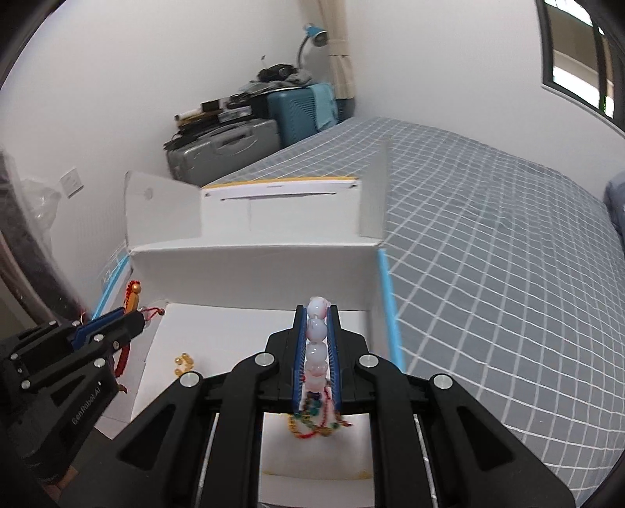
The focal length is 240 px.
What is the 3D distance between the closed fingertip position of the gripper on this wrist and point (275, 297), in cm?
18.8

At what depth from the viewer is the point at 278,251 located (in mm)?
249

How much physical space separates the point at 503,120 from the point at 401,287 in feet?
3.257

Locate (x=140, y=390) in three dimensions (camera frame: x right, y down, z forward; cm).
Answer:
(-25.5, 19.5, 23.0)

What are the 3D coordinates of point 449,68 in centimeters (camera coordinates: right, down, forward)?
(58.5, -83.2, 71.0)

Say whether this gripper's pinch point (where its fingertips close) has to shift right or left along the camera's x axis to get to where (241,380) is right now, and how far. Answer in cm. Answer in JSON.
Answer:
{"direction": "left", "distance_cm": 2.4}

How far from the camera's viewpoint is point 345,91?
39.62 inches

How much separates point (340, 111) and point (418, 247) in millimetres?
1051

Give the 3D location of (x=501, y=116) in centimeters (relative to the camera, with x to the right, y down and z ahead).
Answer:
(79.7, -60.2, 69.0)

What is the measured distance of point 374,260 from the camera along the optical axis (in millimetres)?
249

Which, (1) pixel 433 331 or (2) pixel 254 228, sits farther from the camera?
(2) pixel 254 228

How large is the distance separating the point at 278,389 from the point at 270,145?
1.008 m

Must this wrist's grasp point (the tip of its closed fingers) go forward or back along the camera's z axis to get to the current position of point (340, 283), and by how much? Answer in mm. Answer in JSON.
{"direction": "forward", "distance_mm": 150}

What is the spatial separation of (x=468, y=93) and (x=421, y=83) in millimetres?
233

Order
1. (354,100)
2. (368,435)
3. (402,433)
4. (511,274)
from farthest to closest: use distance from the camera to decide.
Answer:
1. (354,100)
2. (511,274)
3. (368,435)
4. (402,433)

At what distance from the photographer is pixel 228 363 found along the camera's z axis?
0.270 m

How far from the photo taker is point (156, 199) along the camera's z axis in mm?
324

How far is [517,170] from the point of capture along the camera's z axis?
2.208 ft

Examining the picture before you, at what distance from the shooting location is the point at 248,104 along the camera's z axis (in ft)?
2.848

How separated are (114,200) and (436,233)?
3.671ft

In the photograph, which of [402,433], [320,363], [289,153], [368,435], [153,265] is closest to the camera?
[402,433]

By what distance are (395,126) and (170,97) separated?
1015mm

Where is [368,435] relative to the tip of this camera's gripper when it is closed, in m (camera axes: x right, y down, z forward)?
(0.053, 0.158, 0.071)

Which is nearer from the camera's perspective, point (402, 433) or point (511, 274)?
point (402, 433)

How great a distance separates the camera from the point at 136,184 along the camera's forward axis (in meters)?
0.275

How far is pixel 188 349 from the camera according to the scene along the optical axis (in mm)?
283

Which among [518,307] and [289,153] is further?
[289,153]
